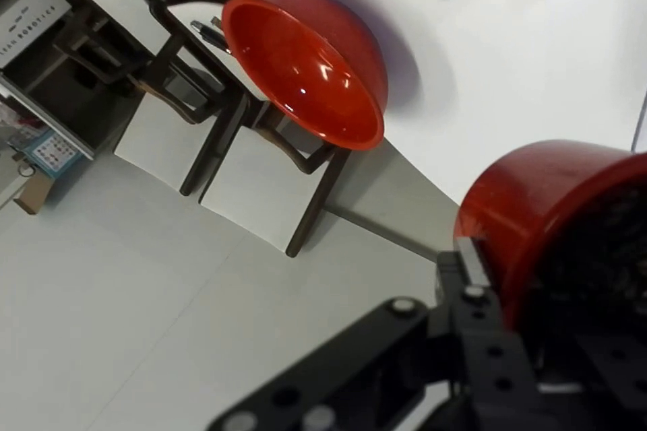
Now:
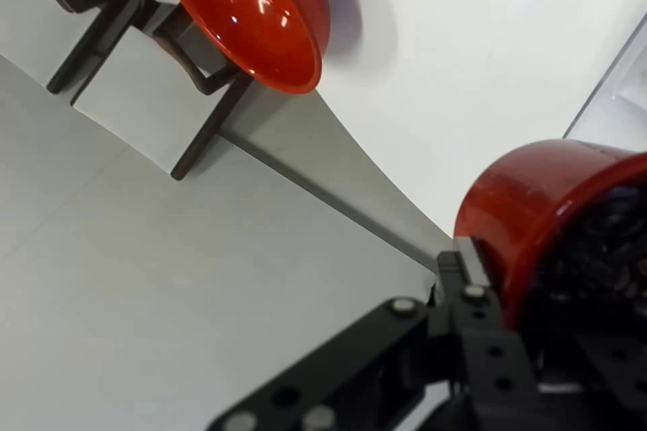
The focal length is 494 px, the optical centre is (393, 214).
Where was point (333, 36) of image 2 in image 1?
[392, 87]
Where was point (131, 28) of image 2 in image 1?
[241, 128]
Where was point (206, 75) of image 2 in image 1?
[306, 156]
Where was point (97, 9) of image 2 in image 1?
[214, 117]
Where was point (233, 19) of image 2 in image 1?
[302, 90]
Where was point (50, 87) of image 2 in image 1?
[182, 191]
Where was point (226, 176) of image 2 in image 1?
[335, 247]
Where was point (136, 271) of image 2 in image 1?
[263, 347]
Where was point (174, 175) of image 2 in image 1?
[288, 253]
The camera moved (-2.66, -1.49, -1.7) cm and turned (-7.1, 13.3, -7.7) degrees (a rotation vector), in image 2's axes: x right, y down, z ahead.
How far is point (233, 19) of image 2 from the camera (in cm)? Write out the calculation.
In image 1: (302, 90)
Lens distortion: small
Corrected for the turn = (302, 90) rotated by (7.1, -13.3, 7.7) degrees = (194, -10)
Parallax in x = 194 − 233 = -39 px
Pixels from centre = 194 − 393 = -199 px
Depth = (focal length × move right − pixels from centre × move ahead) / parallax = (494 × (-2.66) − (-199) × (-1.7)) / (-39) = (-1314.04 − 338.3) / (-39) = -1652.34 / (-39) = 42.4 cm
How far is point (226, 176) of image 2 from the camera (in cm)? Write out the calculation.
In image 1: (335, 247)
Lens distortion: small
Corrected for the turn = (335, 247) rotated by (7.1, -13.3, 7.7) degrees = (213, 169)
Parallax in x = 213 − 226 = -13 px
Pixels from centre = 213 − 393 = -180 px
Depth = (focal length × move right − pixels from centre × move ahead) / parallax = (494 × (-2.66) − (-180) × (-1.7)) / (-13) = (-1314.04 − 306) / (-13) = -1620.04 / (-13) = 124.6 cm
